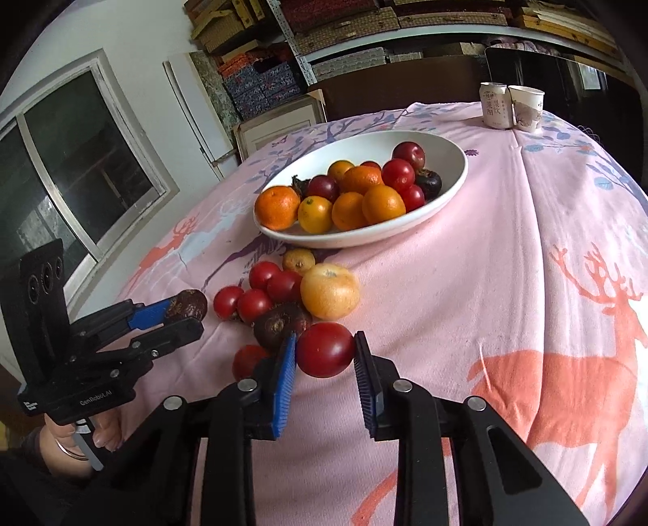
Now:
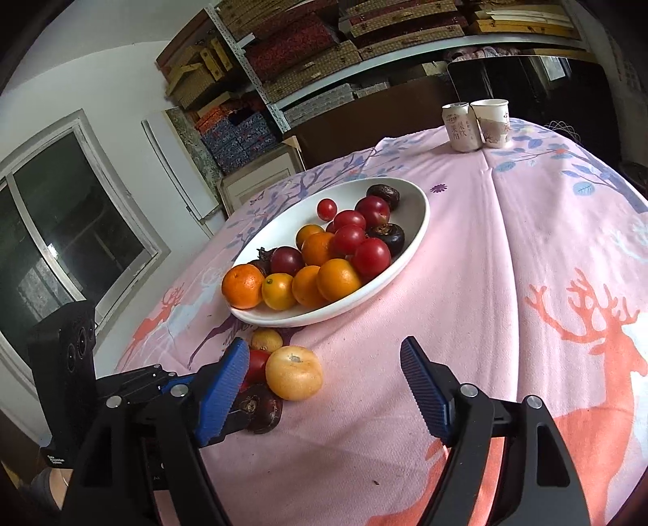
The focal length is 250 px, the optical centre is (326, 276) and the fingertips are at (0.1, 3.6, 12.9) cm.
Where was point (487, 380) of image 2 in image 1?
[519, 312]
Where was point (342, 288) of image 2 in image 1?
[387, 211]
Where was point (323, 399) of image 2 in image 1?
[360, 319]
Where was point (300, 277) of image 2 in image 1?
[342, 200]
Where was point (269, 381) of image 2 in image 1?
[305, 297]
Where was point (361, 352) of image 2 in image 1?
[399, 277]
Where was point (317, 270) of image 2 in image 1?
[360, 195]
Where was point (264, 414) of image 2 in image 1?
[291, 335]
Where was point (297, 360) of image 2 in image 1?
[335, 276]
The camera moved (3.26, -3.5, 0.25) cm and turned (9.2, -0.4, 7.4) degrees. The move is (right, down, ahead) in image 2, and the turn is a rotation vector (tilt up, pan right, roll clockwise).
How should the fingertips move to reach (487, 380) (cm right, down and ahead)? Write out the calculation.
Same point in image 1: (519, 312)
Lens distortion: too large to triangulate
Depth ≈ 11.6 cm
Right of the camera ≈ 9.6 cm
Down from the camera ≈ 6.2 cm
Offset = (right, down, depth) - fingertips = (9.6, 6.2, 11.6) - (0.1, 3.6, 12.9) = (9.5, 2.6, -1.3) cm
Between the fingers? no
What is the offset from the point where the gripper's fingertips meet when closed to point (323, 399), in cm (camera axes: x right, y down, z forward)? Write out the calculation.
Same point in image 1: (360, 319)
Lens distortion: small
Corrected for the turn = (360, 319) rotated by (-9.2, 0.4, -7.4) degrees = (371, 357)
Shift in x = 371 - 323 = 48 px
Pixels from centre = 371 - 326 = 45 px
Depth = (focal length · move right - pixels from centre · move ahead) / shift = (250 · 3.26 - 45 · 0.25) / 48 = (815 - 11.25) / 48 = 803.75 / 48 = 16.7 cm
Right of the camera ≈ -0.2 cm
Down from the camera ≈ 9.0 cm
Offset = (right, down, depth) - fingertips = (-0.2, 9.0, 16.7) - (0.1, 3.6, 12.9) = (-0.3, 5.4, 3.8) cm
Between the fingers? no
